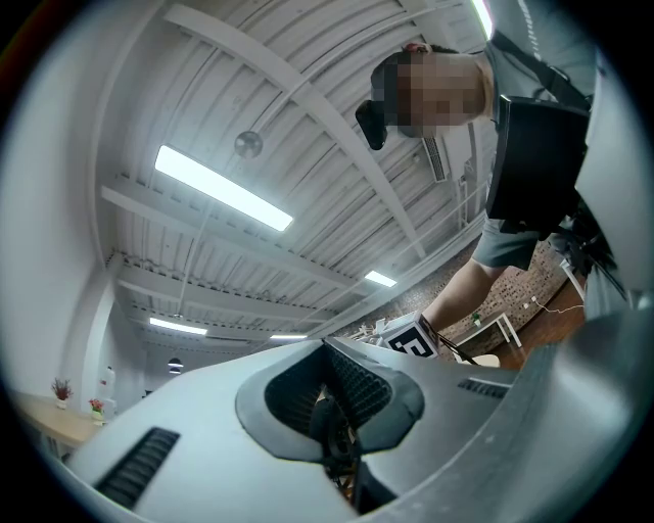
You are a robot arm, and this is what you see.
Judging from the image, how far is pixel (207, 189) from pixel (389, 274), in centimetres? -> Approximately 390.5 centimetres
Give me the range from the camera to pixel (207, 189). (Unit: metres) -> Approximately 0.884 metres
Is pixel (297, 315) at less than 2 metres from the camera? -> No
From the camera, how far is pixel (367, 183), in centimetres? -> Approximately 189.1 centimetres
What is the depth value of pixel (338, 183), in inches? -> Approximately 70.6 inches
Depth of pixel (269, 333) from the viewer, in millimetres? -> Approximately 4381 millimetres
